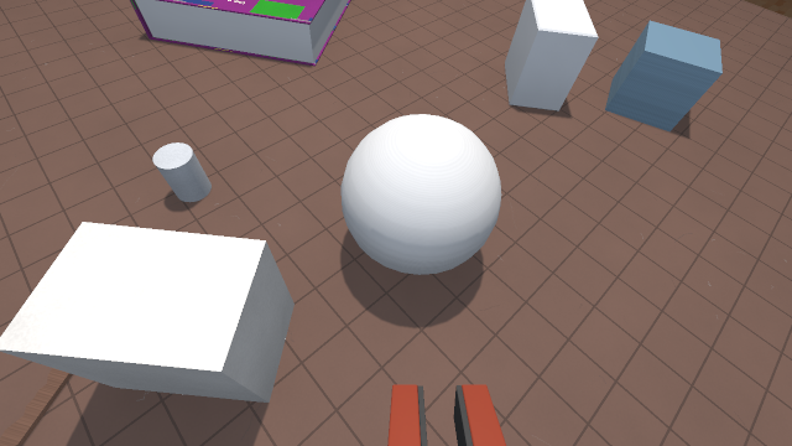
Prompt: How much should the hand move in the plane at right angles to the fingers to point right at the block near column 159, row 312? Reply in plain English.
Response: Correction is 7.7 cm left and 2.3 cm up.

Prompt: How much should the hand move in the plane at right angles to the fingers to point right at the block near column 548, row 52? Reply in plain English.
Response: Correction is 7.9 cm right and 8.9 cm up.

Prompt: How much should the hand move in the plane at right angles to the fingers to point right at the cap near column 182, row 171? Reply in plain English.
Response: Correction is 11.2 cm left and 3.8 cm up.

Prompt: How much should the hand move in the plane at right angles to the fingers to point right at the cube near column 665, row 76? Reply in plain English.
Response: Correction is 15.3 cm right and 7.6 cm up.

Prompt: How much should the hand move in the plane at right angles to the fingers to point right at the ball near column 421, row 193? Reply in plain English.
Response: Correction is 0.4 cm left and 4.5 cm up.

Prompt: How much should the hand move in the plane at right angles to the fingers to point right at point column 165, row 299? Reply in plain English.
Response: Correction is 7.6 cm left and 2.5 cm up.

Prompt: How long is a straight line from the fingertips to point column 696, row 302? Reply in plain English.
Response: Point column 696, row 302 is 14.9 cm away.

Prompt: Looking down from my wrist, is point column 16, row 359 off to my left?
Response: yes

